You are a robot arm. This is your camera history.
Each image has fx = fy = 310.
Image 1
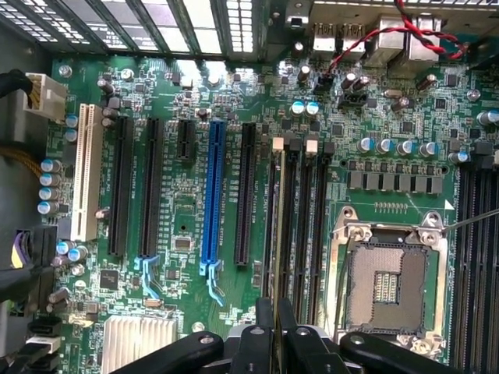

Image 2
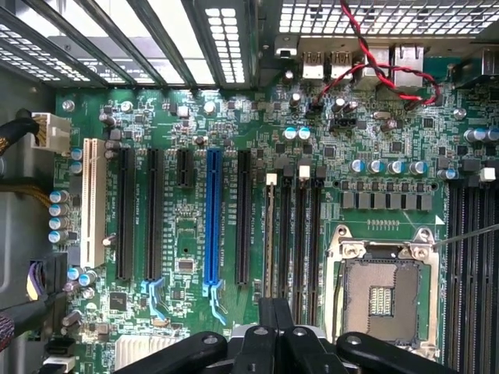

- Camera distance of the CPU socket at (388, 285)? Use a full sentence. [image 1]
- The CPU socket at (388, 285) is at a depth of 7.9 inches.
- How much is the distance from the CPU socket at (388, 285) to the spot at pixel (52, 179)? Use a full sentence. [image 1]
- The distance of the CPU socket at (388, 285) from the spot at pixel (52, 179) is about 9.1 inches.
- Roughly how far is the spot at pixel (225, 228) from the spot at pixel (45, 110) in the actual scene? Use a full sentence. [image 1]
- The actual distance between the spot at pixel (225, 228) and the spot at pixel (45, 110) is close to 5.3 inches.
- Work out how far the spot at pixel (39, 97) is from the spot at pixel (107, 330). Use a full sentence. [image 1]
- The spot at pixel (107, 330) lies at a distance from the spot at pixel (39, 97) of about 5.9 inches.
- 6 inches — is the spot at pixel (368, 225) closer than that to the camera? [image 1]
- No.
